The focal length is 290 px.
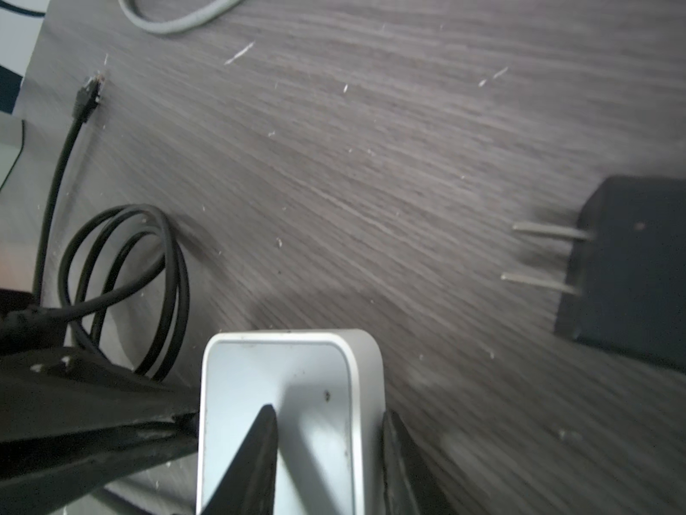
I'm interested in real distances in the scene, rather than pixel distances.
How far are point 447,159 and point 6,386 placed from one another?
16.4 cm

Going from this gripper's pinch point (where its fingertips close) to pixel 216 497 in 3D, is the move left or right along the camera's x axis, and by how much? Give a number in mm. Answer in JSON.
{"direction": "left", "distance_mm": 23}

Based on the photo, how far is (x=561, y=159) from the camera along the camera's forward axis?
88 mm

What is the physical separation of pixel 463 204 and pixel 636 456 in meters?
0.076

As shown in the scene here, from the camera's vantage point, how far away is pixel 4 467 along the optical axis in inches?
3.65

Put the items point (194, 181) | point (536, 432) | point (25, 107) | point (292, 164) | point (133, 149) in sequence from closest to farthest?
point (536, 432) < point (292, 164) < point (194, 181) < point (133, 149) < point (25, 107)

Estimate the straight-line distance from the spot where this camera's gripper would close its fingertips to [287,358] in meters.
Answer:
0.025

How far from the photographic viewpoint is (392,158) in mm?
114

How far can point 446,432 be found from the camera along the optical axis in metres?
0.093

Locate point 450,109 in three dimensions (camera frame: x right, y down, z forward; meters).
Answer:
(0.039, -0.050, 0.105)

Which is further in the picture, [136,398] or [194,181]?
[194,181]

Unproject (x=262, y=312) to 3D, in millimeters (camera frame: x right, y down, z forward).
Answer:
(-38, 24, 135)

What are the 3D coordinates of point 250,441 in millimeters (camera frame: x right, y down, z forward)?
(-24, 45, 74)

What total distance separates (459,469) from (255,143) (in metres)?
0.156

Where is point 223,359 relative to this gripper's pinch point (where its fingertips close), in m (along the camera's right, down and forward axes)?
(-0.042, -0.015, 0.014)

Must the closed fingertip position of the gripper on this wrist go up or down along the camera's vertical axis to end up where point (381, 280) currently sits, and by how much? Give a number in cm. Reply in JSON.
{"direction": "up", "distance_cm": 4.3}

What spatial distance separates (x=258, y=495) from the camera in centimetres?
5.9

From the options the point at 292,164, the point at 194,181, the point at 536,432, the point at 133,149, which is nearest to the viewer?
the point at 536,432

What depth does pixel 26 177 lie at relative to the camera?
0.327 m

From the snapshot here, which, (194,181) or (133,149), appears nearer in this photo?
(194,181)

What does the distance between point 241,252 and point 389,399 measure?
0.095 m

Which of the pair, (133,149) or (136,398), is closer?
(136,398)

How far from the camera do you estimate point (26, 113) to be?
358 mm

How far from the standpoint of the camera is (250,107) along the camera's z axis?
15.6 centimetres

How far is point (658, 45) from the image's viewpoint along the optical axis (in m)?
0.081

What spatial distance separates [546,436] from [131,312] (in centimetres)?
22.4
